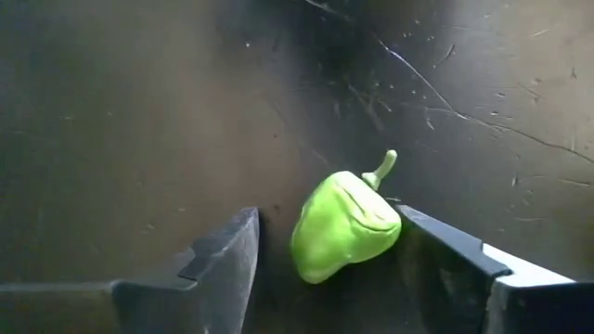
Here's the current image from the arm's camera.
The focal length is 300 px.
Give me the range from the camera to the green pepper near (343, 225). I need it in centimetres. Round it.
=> 9 cm.
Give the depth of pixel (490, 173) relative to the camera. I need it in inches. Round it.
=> 4 in.
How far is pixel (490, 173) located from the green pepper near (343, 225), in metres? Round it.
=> 0.06 m.
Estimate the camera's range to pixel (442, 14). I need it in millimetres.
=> 126 mm.
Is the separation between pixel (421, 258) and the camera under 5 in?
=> Yes.
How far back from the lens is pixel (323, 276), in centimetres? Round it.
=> 10 cm.
